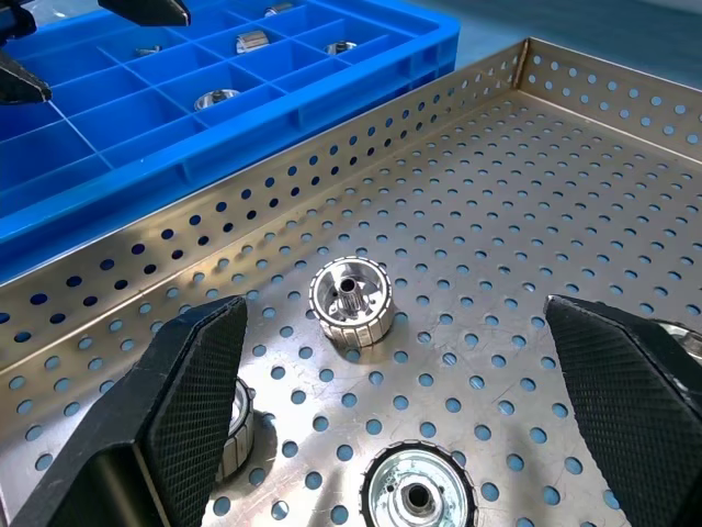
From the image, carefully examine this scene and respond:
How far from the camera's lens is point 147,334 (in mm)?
212

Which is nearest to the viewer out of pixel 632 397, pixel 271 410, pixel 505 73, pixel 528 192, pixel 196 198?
pixel 632 397

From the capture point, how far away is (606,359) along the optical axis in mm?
79

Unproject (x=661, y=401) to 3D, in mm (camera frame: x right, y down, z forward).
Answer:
(49, 21, 65)

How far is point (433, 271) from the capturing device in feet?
0.758

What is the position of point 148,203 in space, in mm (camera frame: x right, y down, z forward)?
(-100, -30, 218)

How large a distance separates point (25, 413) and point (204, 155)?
14.5cm

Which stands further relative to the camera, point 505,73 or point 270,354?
point 505,73

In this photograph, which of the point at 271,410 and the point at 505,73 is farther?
the point at 505,73

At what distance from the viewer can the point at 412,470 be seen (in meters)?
0.141

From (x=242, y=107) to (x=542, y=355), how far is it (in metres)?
0.235

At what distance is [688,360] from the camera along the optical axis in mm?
68

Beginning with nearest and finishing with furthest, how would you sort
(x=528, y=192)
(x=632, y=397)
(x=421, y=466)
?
1. (x=632, y=397)
2. (x=421, y=466)
3. (x=528, y=192)

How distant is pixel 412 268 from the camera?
0.233 m

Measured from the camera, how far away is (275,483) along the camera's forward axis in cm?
16.3

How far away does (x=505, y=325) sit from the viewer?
0.679ft

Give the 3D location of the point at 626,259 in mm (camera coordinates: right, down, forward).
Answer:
(154, -2, 230)

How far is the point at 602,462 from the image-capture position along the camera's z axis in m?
0.079

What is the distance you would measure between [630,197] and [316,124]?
0.201m

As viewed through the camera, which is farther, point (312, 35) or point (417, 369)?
point (312, 35)

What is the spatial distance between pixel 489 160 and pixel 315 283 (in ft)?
0.566

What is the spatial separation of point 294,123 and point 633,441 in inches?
8.90

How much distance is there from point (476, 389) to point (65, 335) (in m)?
0.198
